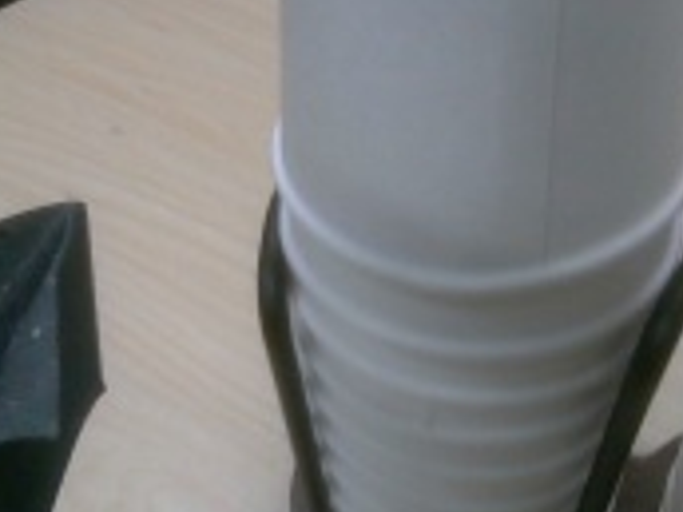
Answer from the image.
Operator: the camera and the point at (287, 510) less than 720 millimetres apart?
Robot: yes
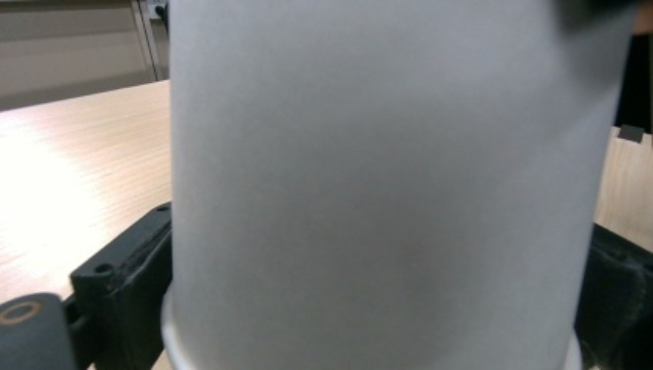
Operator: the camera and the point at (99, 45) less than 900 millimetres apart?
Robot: no
